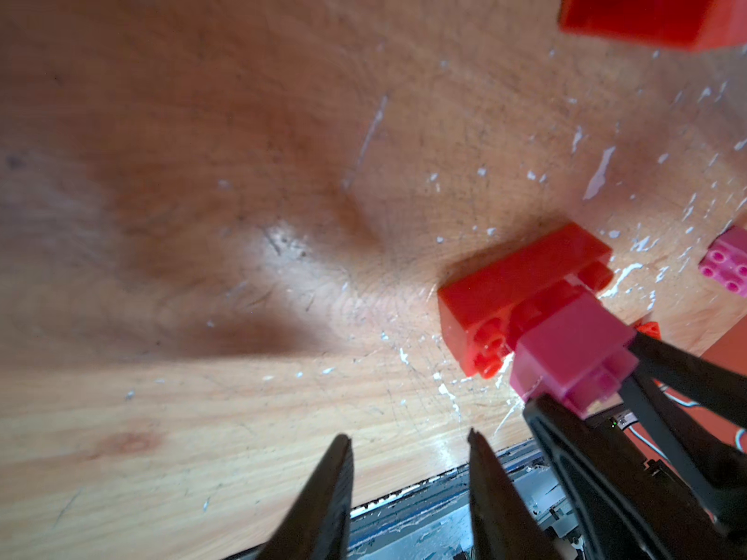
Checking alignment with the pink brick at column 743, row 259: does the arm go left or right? right
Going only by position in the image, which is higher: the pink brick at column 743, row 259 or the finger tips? the pink brick at column 743, row 259
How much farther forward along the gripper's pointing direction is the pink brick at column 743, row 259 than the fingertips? 12.4cm
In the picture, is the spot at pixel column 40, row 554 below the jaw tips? yes
